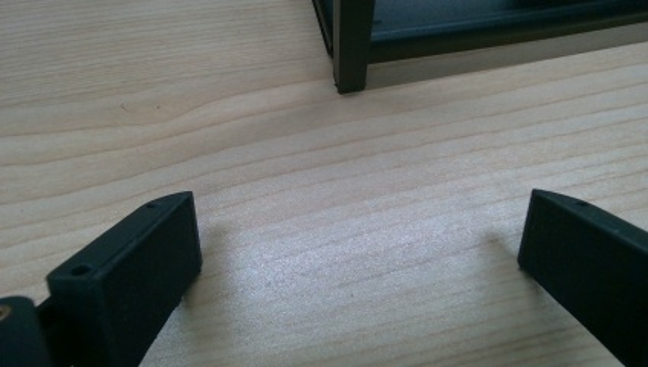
### From the camera, how far is the point at x=352, y=46?
The depth at the point at x=352, y=46 is 0.081 m.

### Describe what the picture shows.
A pale wood-grain surface is seen between two black gripper fingers, with part of a black framed object at the top right.

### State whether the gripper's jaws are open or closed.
Open

### Tell me the distance from the viewpoint to the surface at x=291, y=175.
The camera is separated from the surface at x=291, y=175 by 0.086 m.

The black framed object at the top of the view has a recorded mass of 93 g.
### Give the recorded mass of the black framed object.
93 g

